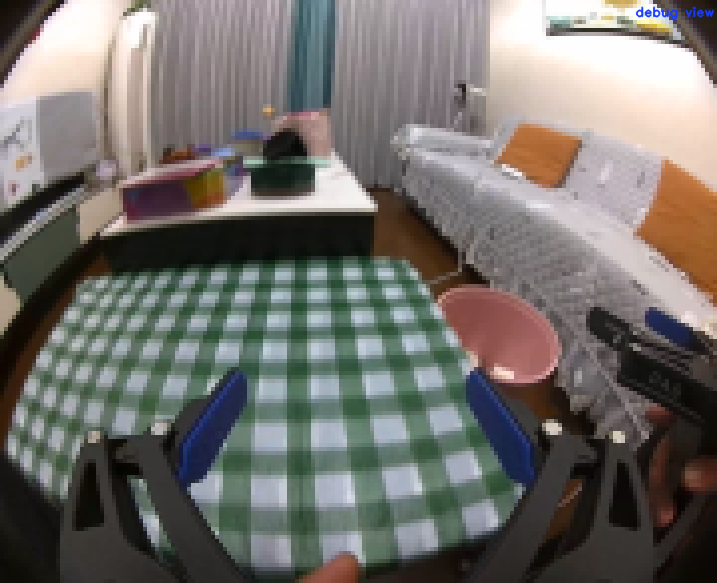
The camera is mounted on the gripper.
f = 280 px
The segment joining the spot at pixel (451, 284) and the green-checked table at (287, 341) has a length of 88 centimetres.
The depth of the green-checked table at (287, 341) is 34 centimetres.
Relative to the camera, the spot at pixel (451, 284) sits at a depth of 108 centimetres.
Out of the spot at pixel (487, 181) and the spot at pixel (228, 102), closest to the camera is the spot at pixel (487, 181).
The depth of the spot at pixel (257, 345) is 33 centimetres.
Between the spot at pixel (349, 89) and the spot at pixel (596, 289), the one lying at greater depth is the spot at pixel (349, 89).
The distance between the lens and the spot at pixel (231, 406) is 9 centimetres.
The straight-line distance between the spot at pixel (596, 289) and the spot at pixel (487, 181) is 62 centimetres.
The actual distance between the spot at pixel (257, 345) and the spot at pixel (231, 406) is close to 25 centimetres.
